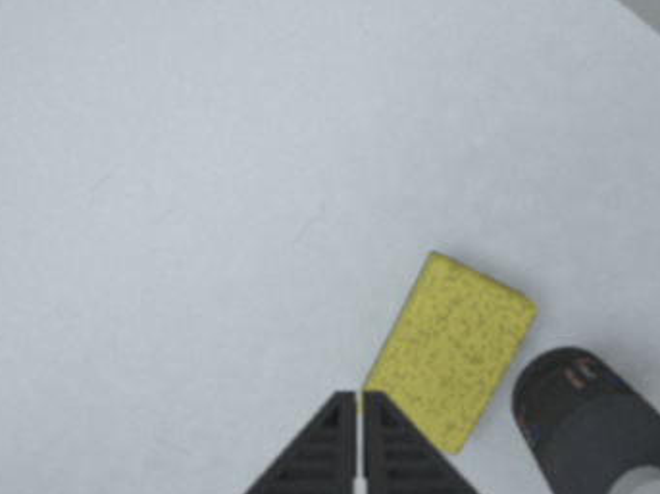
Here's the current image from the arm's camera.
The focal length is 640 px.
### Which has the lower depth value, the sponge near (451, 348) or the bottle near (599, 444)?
bottle

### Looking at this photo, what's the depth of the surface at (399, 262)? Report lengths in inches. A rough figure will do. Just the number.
14

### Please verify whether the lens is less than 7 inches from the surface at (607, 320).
no

